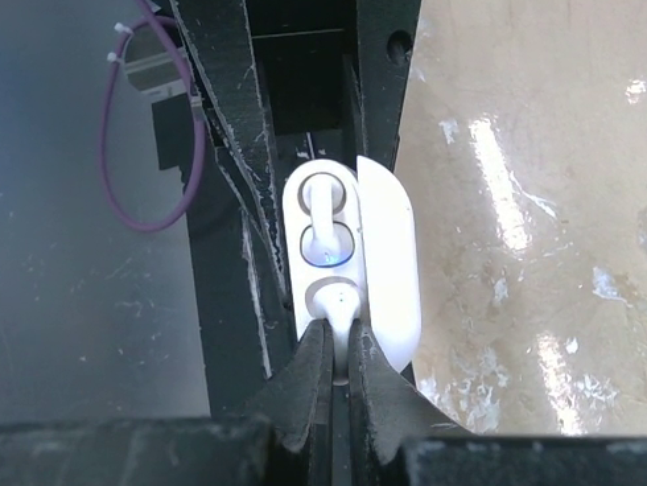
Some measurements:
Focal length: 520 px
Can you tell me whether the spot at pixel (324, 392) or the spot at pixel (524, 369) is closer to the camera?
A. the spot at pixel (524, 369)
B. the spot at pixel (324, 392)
B. the spot at pixel (324, 392)
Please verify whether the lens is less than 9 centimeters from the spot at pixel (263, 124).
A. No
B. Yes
A. No
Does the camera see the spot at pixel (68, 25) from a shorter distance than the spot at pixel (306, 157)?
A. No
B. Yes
A. No
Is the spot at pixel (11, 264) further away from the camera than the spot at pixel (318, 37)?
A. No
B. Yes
B. Yes
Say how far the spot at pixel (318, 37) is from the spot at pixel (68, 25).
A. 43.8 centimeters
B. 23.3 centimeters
A. 43.8 centimeters
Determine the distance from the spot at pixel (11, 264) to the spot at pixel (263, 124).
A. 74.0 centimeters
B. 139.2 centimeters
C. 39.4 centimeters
C. 39.4 centimeters
